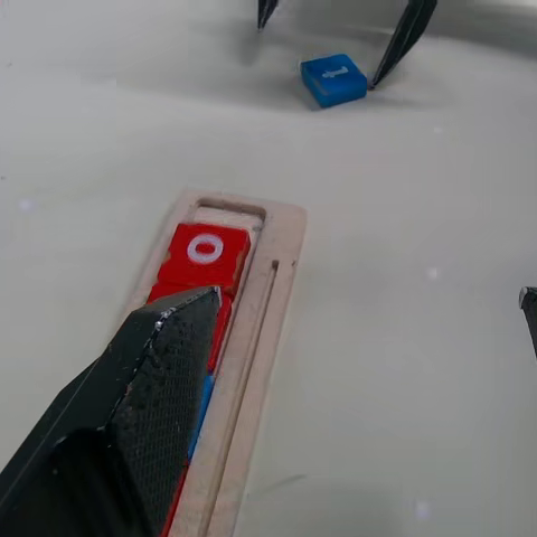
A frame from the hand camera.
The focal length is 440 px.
What's the distance between the blue block at (335, 81) and the long pale wooden tray at (208, 509) (cm)? It comes to 21.4 cm.
I'm curious how wide the blue block at (335, 81) is. Give it in cm. That'd be about 3.2 cm.
ok so the blue block at (335, 81) and the long pale wooden tray at (208, 509), which one is further away from the camera in this shot That's the blue block.
